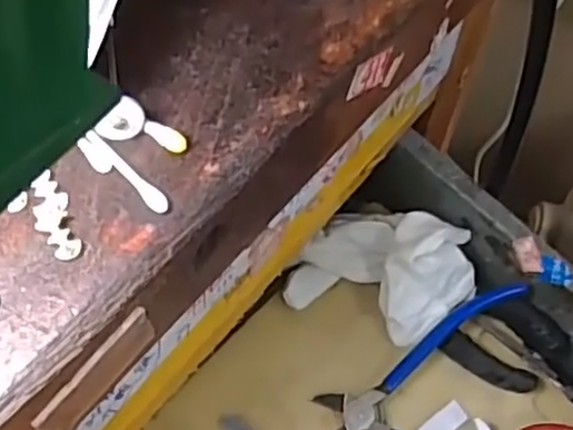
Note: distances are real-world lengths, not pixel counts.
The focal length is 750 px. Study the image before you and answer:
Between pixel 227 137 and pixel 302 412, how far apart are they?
0.22 metres

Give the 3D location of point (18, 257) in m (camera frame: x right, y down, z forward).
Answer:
(-0.075, 0.012, 0.211)

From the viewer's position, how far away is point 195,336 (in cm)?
31.6

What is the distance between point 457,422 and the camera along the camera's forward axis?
42.9 centimetres

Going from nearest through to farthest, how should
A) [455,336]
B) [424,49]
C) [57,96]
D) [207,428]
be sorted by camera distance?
1. [57,96]
2. [424,49]
3. [207,428]
4. [455,336]

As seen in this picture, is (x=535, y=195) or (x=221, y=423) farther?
(x=535, y=195)

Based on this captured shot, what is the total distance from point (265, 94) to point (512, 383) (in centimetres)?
27.1

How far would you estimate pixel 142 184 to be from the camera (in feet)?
0.73

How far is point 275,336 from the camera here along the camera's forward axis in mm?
424

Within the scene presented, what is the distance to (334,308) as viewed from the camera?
440 mm

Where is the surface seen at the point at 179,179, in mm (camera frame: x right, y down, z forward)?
(-32, -10, 226)

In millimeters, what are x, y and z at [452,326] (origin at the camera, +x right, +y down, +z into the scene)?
(99, 67, 436)

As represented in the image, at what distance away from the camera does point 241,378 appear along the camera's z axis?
16.10 inches

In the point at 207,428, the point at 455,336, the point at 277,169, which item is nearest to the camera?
the point at 277,169

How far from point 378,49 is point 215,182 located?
0.08 metres

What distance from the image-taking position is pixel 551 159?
2.453 ft

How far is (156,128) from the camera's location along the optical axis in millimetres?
233

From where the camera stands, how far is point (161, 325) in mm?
235

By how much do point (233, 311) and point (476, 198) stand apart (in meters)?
0.18

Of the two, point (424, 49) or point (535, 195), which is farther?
point (535, 195)

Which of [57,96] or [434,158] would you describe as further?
[434,158]

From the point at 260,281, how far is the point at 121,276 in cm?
14.1
